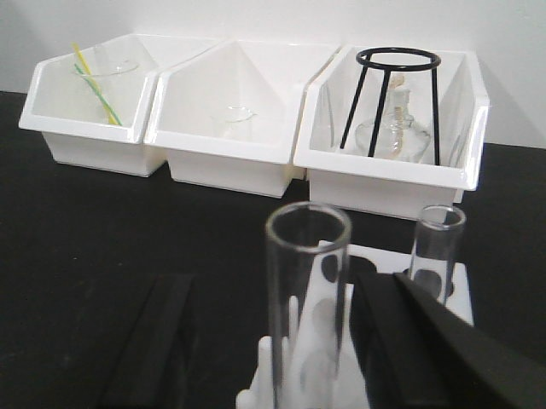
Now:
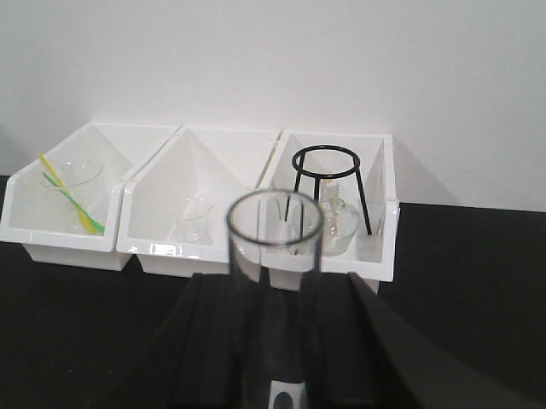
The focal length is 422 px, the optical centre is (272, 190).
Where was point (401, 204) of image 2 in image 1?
hidden
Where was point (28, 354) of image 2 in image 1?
[33, 240]
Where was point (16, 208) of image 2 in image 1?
[41, 95]
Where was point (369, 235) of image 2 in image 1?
[438, 166]
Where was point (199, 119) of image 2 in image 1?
[248, 30]
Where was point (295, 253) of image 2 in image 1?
moved
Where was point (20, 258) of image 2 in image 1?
[42, 159]
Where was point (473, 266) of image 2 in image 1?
out of view
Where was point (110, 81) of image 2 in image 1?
out of view
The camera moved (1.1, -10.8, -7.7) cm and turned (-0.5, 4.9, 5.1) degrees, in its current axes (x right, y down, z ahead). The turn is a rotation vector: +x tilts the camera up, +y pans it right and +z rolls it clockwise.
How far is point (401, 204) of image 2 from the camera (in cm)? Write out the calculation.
In image 1: hidden, so can't triangulate
Depth ≈ 64.5 cm
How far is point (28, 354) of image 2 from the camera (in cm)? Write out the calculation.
In image 1: (33, 240)
Lens distortion: small
Without the rotation = (33, 240) rotated by (0.5, -4.9, -5.1) degrees = (-11, 263)
Parallax in y = 263 − 354 = -91 px
Pixels from centre = 263 − 190 = 73 px
Depth = (focal length × move down − pixels from centre × move ahead) ÷ parallax = (422 × (-10.8) − 73 × (-7.7)) ÷ (-91) = (-4557.6 − (-562.1)) ÷ (-91) = -3995.5 ÷ (-91) = 43.9 cm
